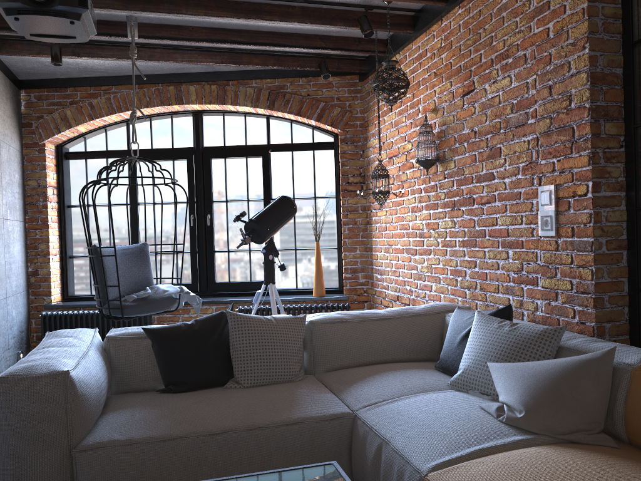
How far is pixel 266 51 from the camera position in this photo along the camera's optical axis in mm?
4797

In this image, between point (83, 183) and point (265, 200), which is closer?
point (265, 200)

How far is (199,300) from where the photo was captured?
4.24 meters

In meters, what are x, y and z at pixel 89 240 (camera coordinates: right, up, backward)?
(-1.59, 0.03, -3.83)

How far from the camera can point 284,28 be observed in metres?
4.31

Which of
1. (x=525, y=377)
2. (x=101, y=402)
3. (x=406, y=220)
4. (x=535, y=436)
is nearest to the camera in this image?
(x=535, y=436)

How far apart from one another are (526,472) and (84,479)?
1550mm

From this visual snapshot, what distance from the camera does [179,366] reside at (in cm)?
265

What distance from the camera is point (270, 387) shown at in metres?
2.65

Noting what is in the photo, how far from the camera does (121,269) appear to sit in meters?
4.09

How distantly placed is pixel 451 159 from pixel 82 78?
3.74 meters

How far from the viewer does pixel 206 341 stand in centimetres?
271

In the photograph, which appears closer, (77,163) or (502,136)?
(502,136)

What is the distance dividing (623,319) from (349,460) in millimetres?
1425

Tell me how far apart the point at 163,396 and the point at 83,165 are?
4177cm

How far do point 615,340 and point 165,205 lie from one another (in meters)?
41.8

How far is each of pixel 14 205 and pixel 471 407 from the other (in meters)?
4.58

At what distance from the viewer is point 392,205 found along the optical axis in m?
4.76

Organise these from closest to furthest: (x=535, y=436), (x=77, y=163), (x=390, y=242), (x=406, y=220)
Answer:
1. (x=535, y=436)
2. (x=406, y=220)
3. (x=390, y=242)
4. (x=77, y=163)

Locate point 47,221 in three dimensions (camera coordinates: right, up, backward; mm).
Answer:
(-2696, 224, -5477)

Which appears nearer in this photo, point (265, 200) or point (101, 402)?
point (101, 402)

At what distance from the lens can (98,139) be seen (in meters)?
40.8

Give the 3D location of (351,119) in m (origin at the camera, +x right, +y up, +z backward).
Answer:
(0.30, 1.20, -5.36)
